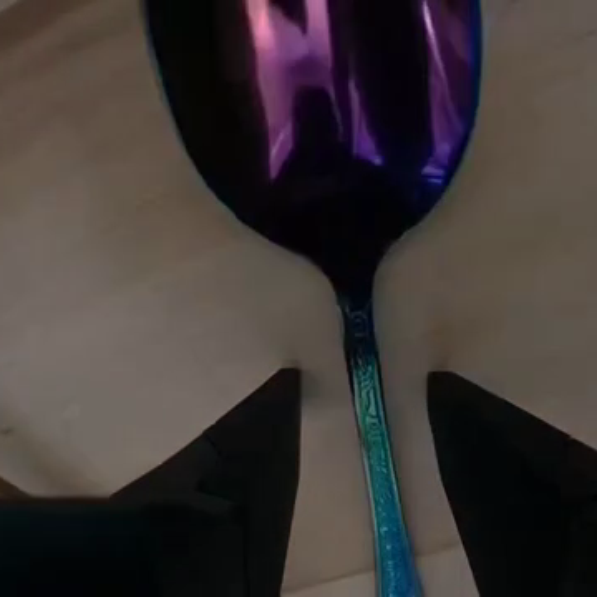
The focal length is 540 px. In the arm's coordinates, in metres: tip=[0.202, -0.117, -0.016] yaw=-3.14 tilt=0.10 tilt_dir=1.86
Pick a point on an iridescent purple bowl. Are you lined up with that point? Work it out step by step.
Iridescent purple bowl: at (314, 116)
Going straight down, the gripper lands at: (375, 397)
Offset right in the picture ≈ -0.011 m
Offset up in the picture ≈ 0.055 m
Picture right, in the arm's axes = (cos(yaw), sin(yaw)) = (cos(-3.14), sin(-3.14)) = (-1.000, -0.002)
Picture up, in the arm's axes = (-sin(yaw), cos(yaw)) = (0.002, -1.000)
Move = offset right · picture right + offset up · picture up = -0.011 · (-1.000, -0.002) + 0.055 · (0.002, -1.000) = (0.011, -0.055) m
Goal = tip + move = (0.202, -0.117) + (0.011, -0.055) = (0.213, -0.172) m
Length of the move = √(0.011² + (-0.055)²) = 0.056 m
Lined up (within 0.02 m)? 0.056 ≥ 0.02, so no
